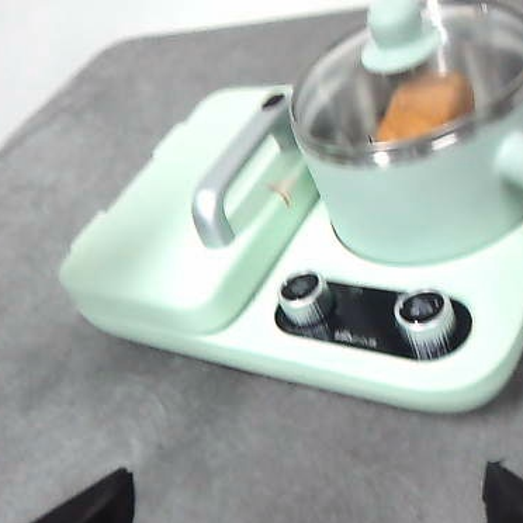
Which way should the lid near 430,70 slide to get farther from the centre of the photo, left or right? Format: JSON
Answer:
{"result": "right"}
Should the gripper head left in the camera's view if it wants to get sideways closer to the potatoes near 428,106? Format: JSON
Answer:
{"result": "no"}
For someone looking through this camera's viewfinder, is the potatoes near 428,106 on their left or right? Format: JSON
Answer:
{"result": "right"}
If a conveyor moved the lid near 430,70 sideways until it reached the gripper, would it carry the lid near 430,70 left or right in the camera image? Format: JSON
Answer:
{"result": "left"}
